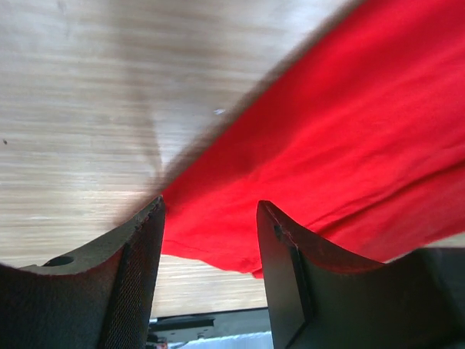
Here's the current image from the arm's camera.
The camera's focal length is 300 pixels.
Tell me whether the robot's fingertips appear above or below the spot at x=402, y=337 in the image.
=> Above.
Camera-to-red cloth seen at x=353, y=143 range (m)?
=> 0.146 meters.
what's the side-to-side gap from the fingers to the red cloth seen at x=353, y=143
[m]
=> Right 0.068 meters.
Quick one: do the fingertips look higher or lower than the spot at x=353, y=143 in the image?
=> Lower.
